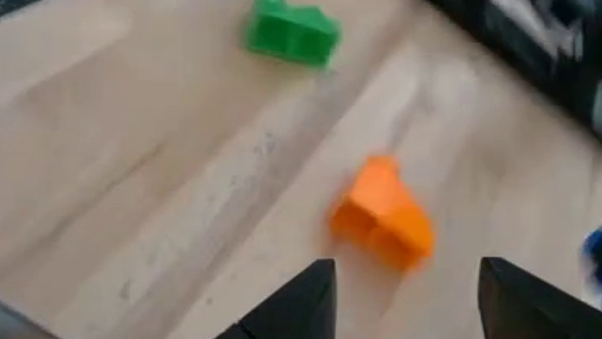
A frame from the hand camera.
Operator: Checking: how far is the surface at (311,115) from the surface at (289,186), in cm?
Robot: 6.8
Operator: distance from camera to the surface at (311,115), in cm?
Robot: 37.1
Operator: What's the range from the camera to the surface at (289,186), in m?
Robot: 0.327
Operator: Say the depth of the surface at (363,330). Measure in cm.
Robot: 29.0
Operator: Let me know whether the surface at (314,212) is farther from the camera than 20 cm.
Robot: Yes
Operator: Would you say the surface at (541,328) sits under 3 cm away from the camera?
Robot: No
